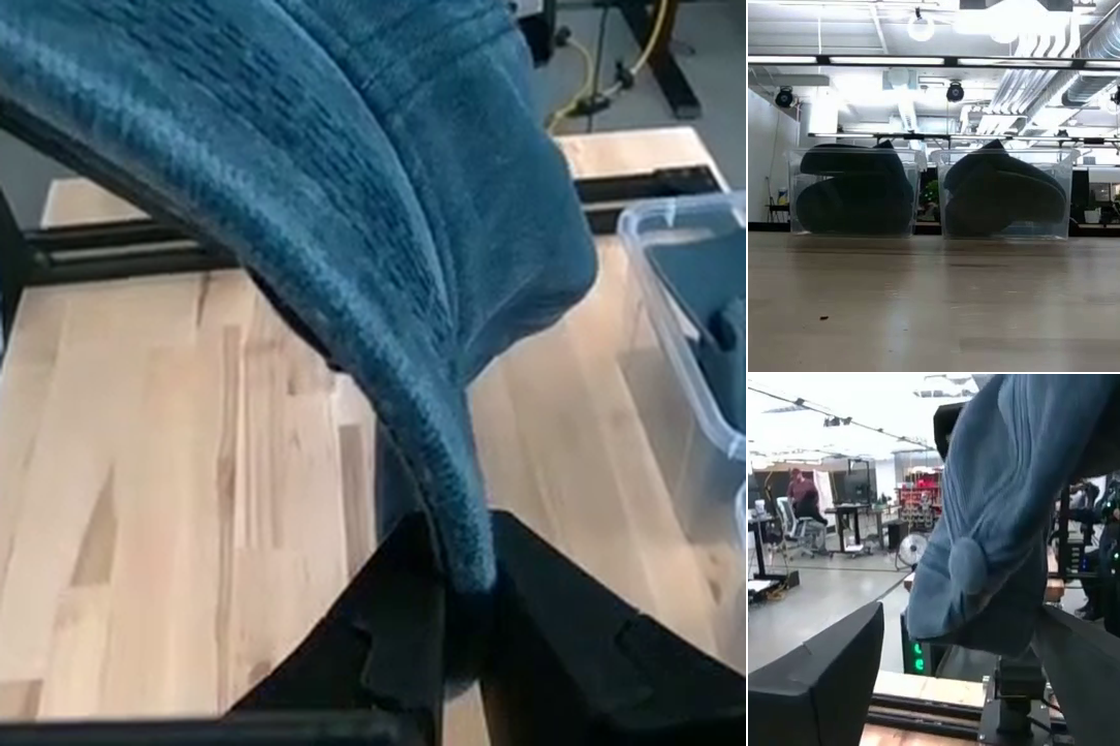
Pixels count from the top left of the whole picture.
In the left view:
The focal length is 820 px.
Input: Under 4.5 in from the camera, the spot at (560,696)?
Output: yes
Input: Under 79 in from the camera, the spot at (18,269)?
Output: yes
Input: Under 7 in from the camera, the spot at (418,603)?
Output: yes
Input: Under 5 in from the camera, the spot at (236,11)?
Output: yes
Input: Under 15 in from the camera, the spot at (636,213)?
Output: no
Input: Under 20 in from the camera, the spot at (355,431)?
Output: no
